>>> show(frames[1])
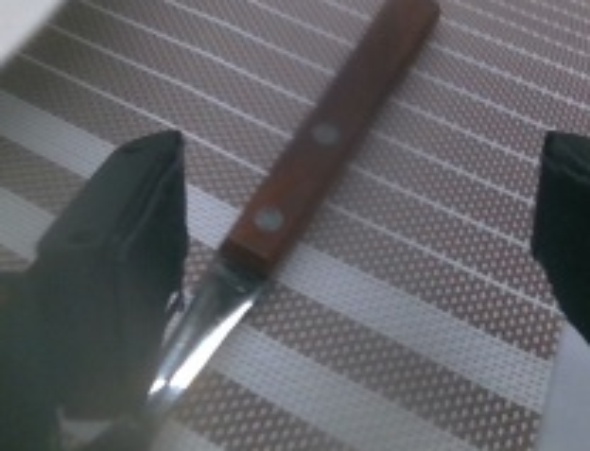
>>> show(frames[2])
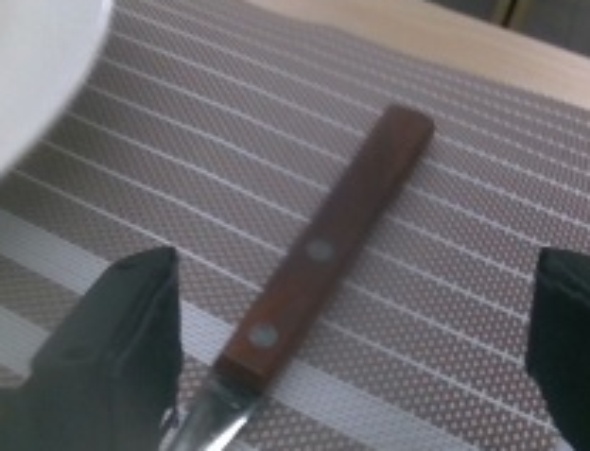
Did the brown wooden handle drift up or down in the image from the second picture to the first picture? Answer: up
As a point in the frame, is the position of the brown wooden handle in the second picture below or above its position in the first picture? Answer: below
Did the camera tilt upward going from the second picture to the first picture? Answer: no
